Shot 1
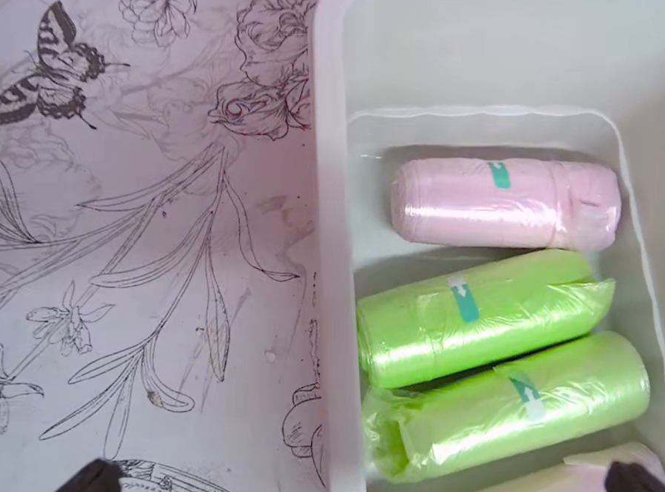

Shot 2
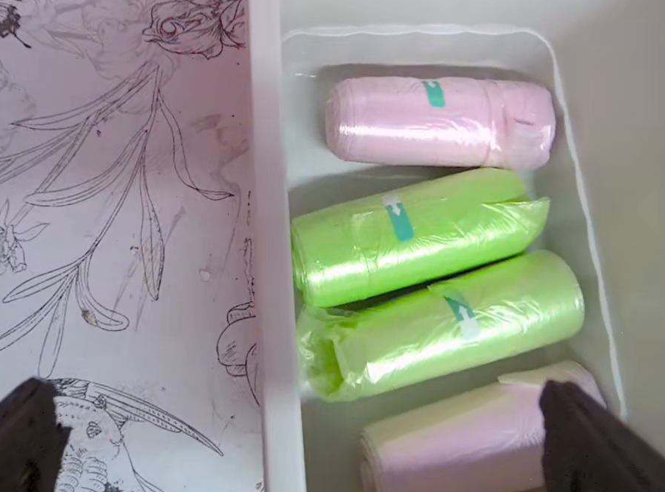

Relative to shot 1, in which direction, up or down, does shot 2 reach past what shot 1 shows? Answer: Down.
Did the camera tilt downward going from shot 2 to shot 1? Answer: No.
